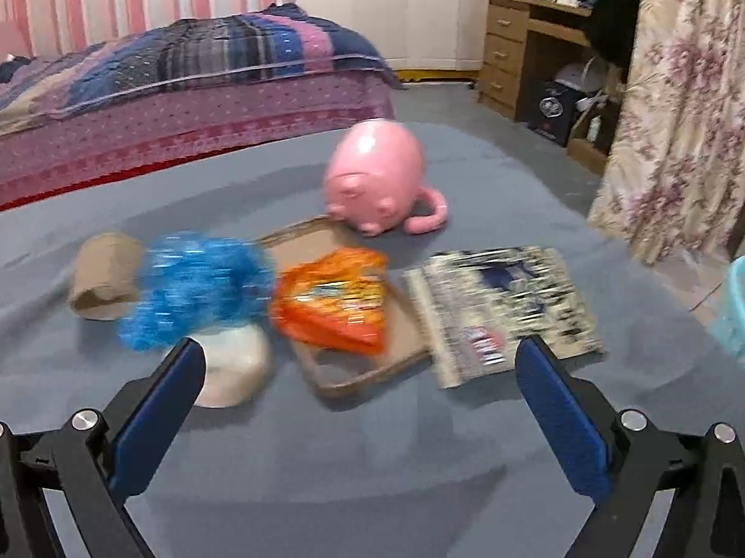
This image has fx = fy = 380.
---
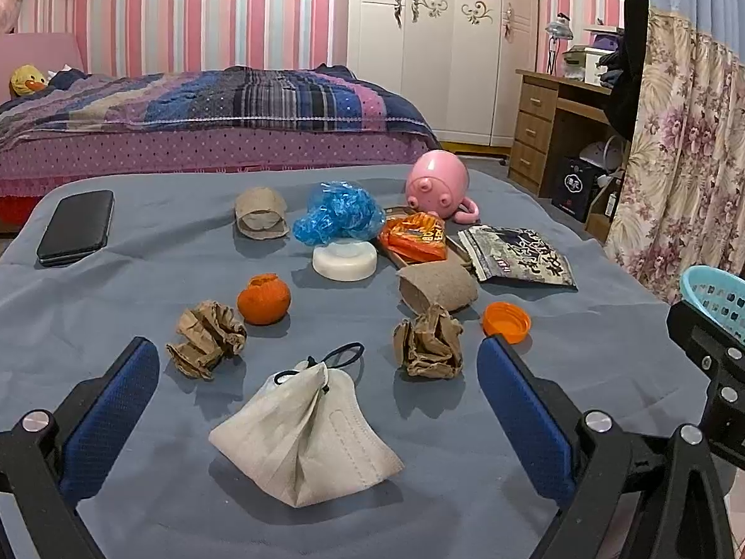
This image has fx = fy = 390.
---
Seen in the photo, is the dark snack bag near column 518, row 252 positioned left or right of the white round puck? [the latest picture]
right
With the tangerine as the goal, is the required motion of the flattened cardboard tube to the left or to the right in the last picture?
left
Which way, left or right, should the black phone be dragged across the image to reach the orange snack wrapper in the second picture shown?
right
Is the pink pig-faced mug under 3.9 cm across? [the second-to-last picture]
no
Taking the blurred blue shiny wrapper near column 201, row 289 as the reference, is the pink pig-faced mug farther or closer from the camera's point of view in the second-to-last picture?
farther
